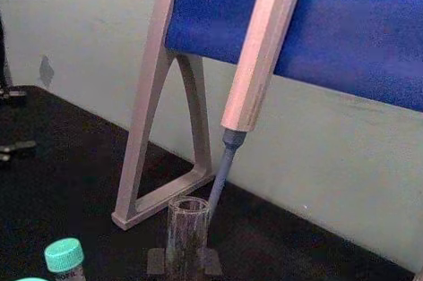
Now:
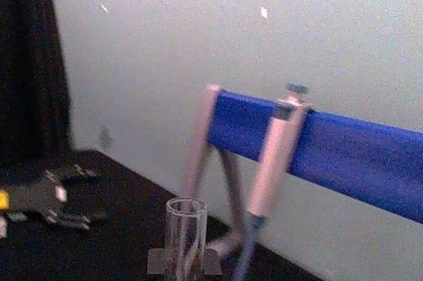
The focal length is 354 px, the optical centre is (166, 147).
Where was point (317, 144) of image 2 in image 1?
[316, 29]
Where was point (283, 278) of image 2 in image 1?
[253, 216]
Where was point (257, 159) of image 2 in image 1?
[233, 59]
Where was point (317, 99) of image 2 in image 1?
out of view
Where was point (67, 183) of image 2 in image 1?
out of view
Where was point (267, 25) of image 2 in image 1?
out of view
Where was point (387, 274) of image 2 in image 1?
[373, 204]
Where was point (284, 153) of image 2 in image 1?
[272, 42]
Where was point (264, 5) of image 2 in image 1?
out of view
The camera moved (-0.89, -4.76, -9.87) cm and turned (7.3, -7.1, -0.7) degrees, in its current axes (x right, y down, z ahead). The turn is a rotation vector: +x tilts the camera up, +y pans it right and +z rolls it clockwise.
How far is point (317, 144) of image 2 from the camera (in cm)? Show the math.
In image 1: (316, 29)
Lens distortion: small
Corrected for the turn = (316, 29) rotated by (-7.3, 7.1, 0.7) degrees = (366, 74)
Parallax in y = 74 − 144 = -70 px
Pixels from centre = 74 − 147 = -73 px
Depth = (focal length × move down − pixels from centre × move ahead) / parallax = (354 × (-4.76) − (-73) × (-9.87)) / (-70) = (-1685.04 − 720.51) / (-70) = -2405.55 / (-70) = 34.4 cm
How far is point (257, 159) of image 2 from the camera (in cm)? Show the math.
In image 1: (233, 59)
Lens distortion: small
Corrected for the turn = (233, 59) rotated by (-7.3, 7.1, 0.7) degrees = (278, 105)
Parallax in y = 105 − 159 = -54 px
Pixels from centre = 105 − 147 = -42 px
Depth = (focal length × move down − pixels from centre × move ahead) / parallax = (354 × (-4.76) − (-42) × (-9.87)) / (-54) = (-1685.04 − 414.54) / (-54) = -2099.58 / (-54) = 38.9 cm
